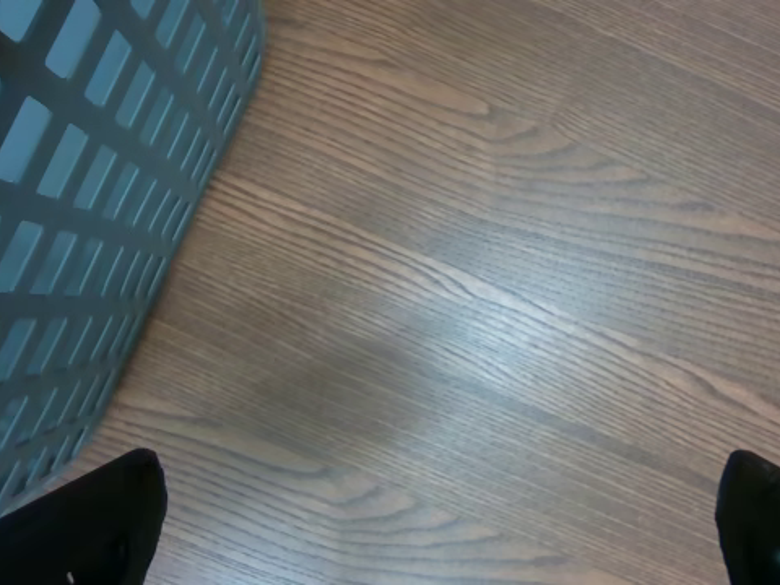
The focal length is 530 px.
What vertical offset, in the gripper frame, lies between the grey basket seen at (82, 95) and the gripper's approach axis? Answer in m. I'd say 0.055 metres up.
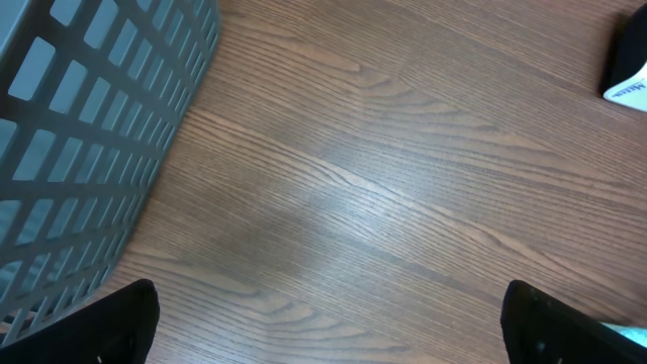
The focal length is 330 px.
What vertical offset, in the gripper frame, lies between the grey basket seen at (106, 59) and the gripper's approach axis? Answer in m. I'd say 0.055 metres up.
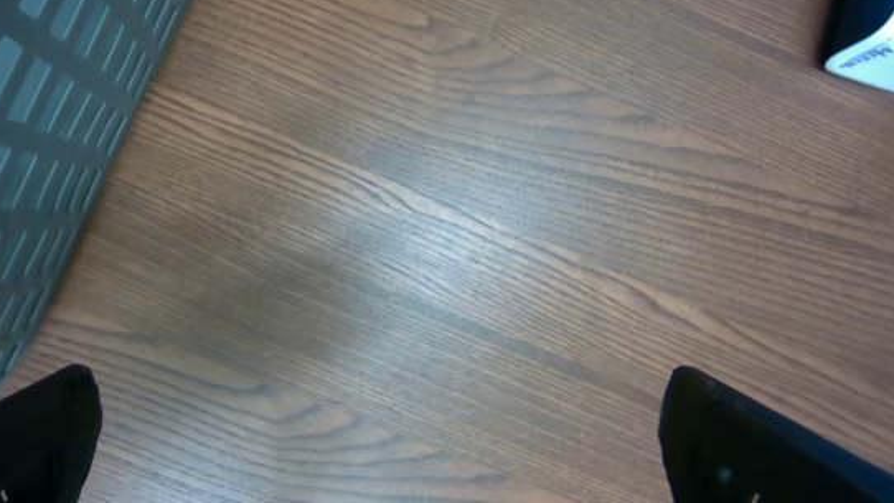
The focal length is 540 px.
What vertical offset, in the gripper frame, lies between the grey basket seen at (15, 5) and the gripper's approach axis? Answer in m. I'd say 0.055 metres up.
